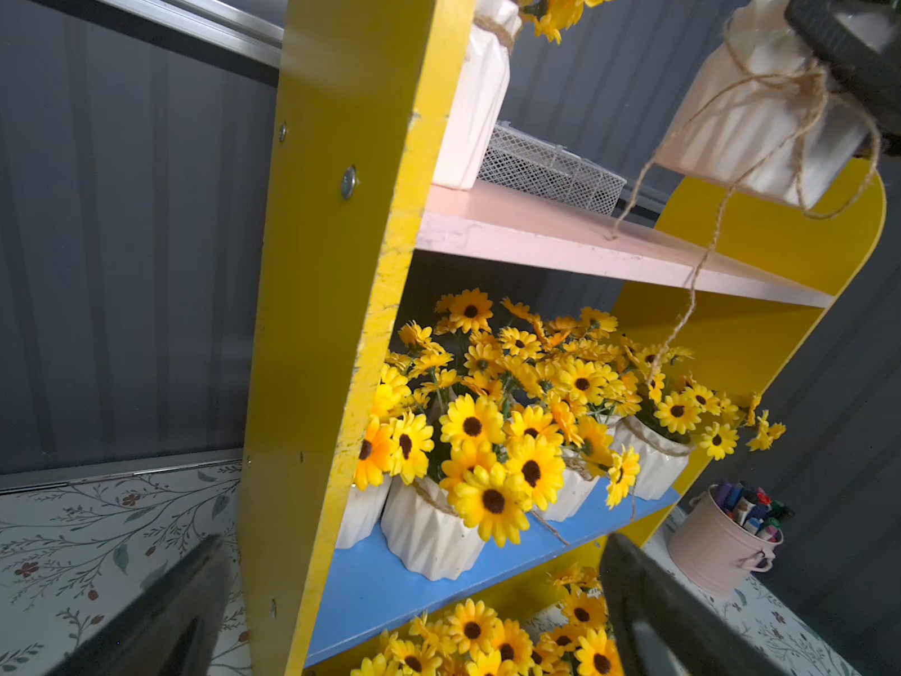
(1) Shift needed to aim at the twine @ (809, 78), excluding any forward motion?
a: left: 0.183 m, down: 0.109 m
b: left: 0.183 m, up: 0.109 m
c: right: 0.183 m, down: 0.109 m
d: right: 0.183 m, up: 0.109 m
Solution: d
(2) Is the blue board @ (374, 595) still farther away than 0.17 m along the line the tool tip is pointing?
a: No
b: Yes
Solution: a
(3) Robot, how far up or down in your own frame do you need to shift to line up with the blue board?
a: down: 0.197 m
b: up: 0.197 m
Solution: a
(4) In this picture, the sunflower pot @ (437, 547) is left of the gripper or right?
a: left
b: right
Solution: b
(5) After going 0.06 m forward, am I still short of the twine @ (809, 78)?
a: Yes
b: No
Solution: a
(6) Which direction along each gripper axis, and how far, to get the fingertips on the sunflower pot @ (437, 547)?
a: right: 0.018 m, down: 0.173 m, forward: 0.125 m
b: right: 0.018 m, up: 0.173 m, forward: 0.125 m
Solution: a
